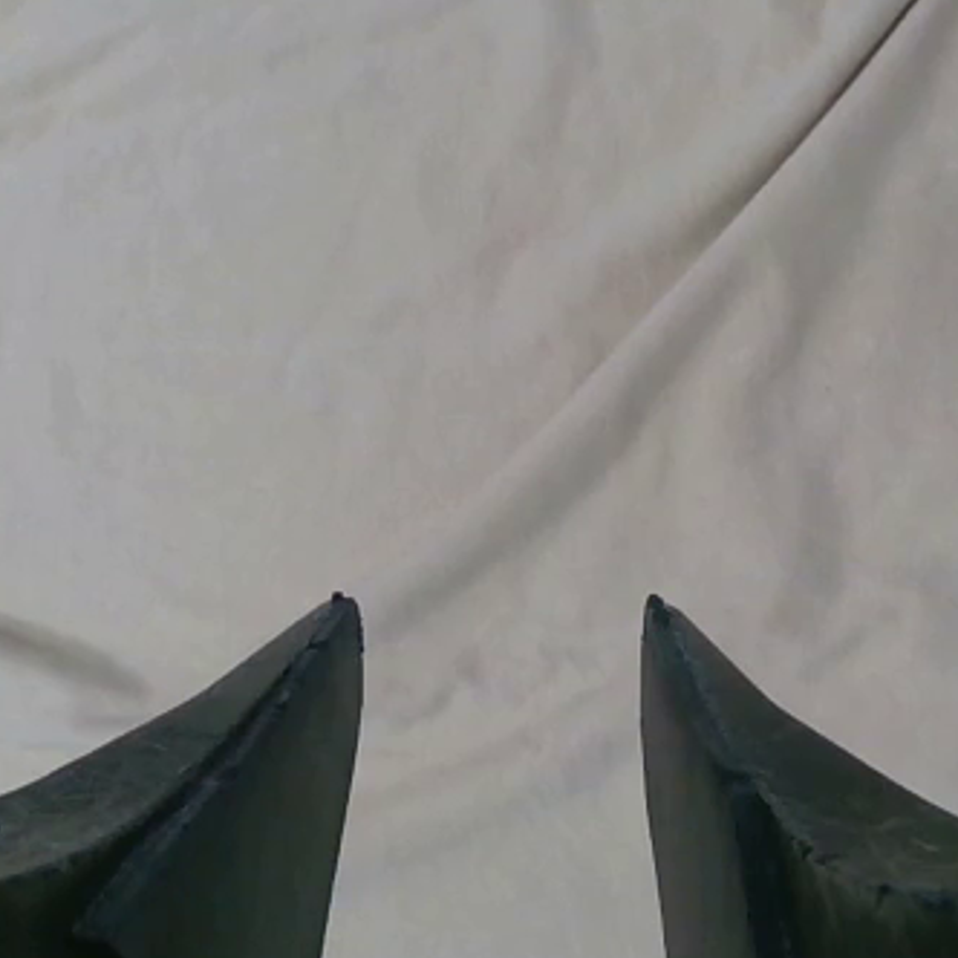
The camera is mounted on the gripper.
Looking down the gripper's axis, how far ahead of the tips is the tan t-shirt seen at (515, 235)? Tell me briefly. That'd be 7.0 in.
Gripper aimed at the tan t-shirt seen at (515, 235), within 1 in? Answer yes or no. no
